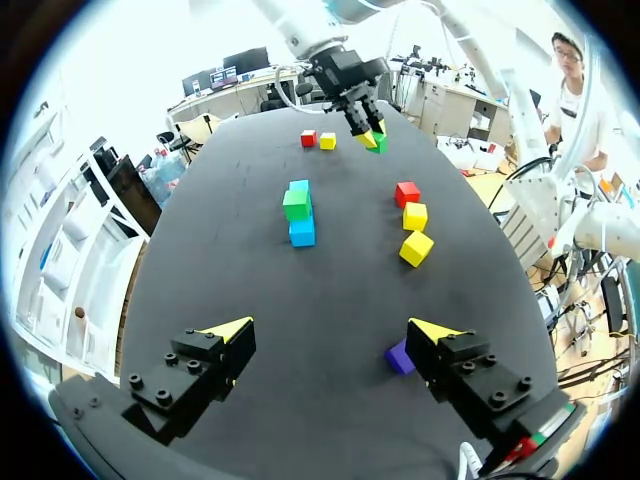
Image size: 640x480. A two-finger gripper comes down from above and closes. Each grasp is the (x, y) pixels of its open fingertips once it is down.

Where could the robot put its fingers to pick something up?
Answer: [[280, 221], [319, 216]]

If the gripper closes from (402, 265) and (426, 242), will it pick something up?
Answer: Yes

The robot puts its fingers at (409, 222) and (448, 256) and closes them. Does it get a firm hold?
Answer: No

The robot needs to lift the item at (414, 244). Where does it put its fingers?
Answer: [[394, 234], [437, 269]]

